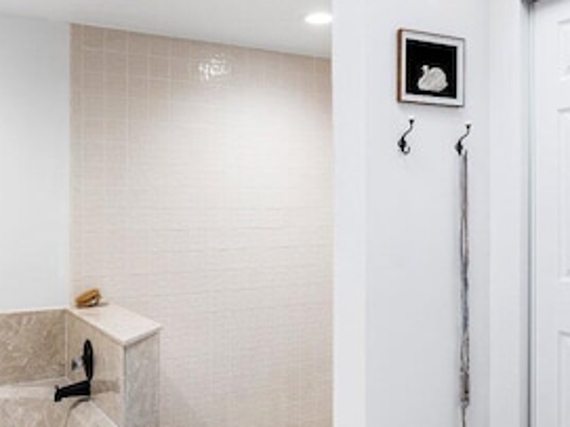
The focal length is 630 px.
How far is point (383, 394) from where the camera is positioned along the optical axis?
7.21ft

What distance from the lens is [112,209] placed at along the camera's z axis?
9.99 ft

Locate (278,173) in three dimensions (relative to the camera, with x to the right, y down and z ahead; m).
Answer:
(-0.04, -0.21, 3.40)

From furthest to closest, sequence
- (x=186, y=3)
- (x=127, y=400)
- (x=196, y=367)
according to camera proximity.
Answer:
1. (x=196, y=367)
2. (x=186, y=3)
3. (x=127, y=400)

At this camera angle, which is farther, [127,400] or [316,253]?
[316,253]

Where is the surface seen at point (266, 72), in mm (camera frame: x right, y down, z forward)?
(-106, -754, 3379)

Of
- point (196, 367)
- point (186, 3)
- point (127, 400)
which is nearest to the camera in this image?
point (127, 400)

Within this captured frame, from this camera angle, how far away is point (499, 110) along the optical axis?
241 centimetres

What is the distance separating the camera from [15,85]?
2.86 metres

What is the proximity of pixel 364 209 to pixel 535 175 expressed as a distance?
2.28 ft

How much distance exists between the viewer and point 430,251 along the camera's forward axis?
7.52 feet

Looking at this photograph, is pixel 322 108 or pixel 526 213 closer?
pixel 526 213

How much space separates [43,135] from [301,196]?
4.49ft

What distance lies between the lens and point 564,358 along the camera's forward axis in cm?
225

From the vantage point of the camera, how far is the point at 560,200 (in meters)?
2.26

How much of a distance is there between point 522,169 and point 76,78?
203 cm

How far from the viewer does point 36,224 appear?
9.54 ft

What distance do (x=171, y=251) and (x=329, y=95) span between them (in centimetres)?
125

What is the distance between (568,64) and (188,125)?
5.80ft

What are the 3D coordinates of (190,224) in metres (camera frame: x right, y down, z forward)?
(-0.48, 0.05, 3.18)

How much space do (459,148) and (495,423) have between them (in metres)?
1.06

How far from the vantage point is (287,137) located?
11.3 ft

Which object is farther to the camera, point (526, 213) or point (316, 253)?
point (316, 253)
